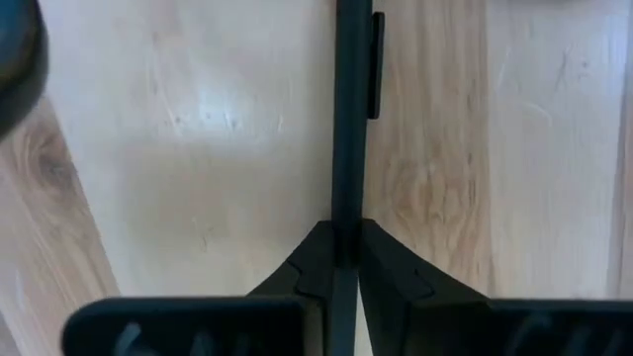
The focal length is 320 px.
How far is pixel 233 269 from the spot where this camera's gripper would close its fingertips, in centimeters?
4.1

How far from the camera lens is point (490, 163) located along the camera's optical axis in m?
0.103

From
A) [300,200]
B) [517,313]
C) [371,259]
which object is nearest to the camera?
[517,313]

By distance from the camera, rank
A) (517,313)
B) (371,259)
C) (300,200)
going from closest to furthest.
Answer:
(517,313) → (371,259) → (300,200)

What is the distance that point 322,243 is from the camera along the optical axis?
8.5cm

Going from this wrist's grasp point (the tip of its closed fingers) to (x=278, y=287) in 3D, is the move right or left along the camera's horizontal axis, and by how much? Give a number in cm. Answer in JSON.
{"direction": "left", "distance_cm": 1.8}

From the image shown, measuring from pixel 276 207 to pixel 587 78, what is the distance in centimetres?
10.4

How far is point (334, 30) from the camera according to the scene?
0.091m

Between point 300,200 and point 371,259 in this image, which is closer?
point 371,259

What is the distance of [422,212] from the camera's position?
107 millimetres

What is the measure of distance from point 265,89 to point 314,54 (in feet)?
0.057

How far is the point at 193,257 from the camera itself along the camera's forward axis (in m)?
0.110

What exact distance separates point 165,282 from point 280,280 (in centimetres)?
6.8

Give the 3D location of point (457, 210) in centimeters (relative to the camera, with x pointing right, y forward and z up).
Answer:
(4.7, 10.7, -1.0)

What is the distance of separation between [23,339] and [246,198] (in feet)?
0.334

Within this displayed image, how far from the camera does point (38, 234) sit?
0.106m

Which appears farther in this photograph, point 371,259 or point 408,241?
point 408,241

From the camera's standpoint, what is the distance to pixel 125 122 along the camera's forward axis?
9.6 centimetres

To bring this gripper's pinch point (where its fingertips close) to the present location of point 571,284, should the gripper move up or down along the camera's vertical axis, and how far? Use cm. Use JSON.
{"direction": "down", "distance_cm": 1.9}

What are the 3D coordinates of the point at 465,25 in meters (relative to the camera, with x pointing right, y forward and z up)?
(0.042, 0.091, 0.045)

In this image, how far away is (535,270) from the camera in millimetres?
115

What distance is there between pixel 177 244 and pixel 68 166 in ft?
0.136

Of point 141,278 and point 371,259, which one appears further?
point 141,278

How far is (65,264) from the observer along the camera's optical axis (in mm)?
110

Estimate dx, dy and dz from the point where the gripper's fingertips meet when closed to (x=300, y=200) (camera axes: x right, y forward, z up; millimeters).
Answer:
(-16, -5, 13)

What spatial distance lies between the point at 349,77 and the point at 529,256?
0.090 m

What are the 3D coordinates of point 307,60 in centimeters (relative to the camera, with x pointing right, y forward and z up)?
(-0.3, 9.3, 3.5)
